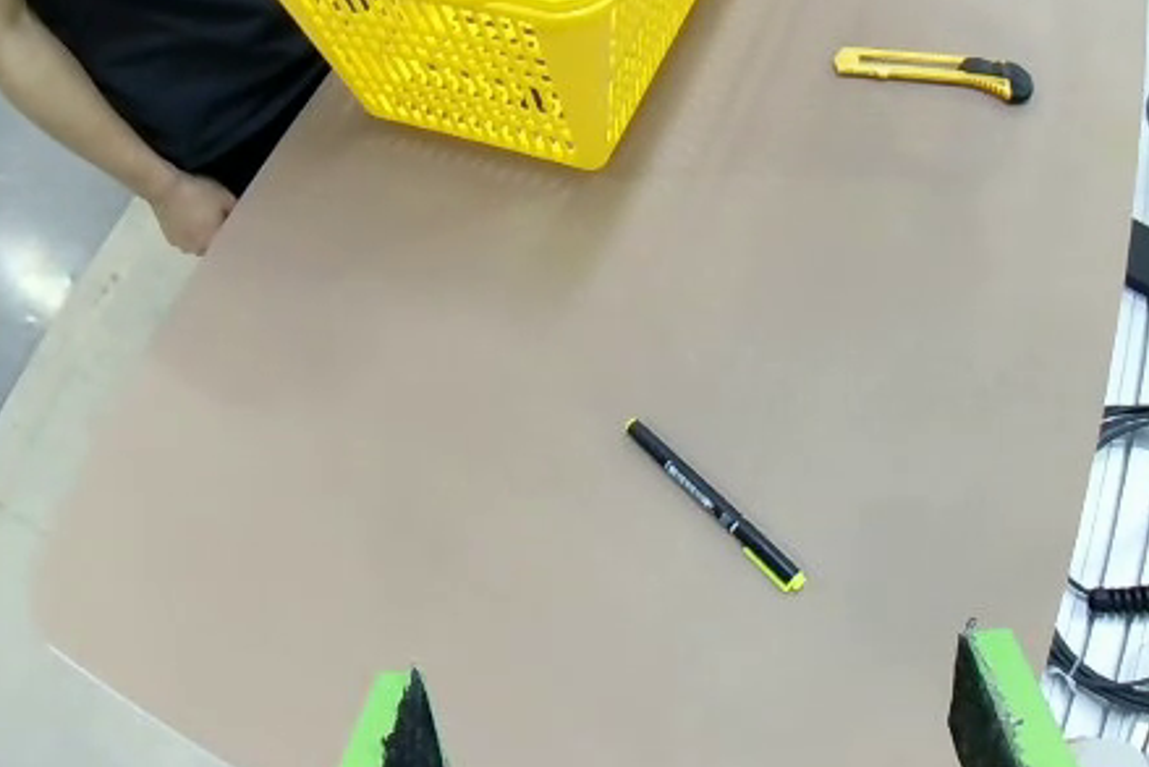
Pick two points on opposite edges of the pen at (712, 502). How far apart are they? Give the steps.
Physical span ≈ 13.2 cm
Endpoints: (631, 420), (797, 587)
Span in the image = √((797 - 631)² + (587 - 420)²) = 235 px
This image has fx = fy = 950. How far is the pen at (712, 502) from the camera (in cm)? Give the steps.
Depth = focal length · physical span / span in the image = 950 · 13.2 / 235 = 53.4 cm
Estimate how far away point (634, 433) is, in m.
0.54
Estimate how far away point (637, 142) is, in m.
0.63
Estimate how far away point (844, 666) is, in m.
0.48
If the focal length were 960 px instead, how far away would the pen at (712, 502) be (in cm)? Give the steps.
Depth = focal length · physical span / span in the image = 960 · 13.2 / 235 = 53.9 cm
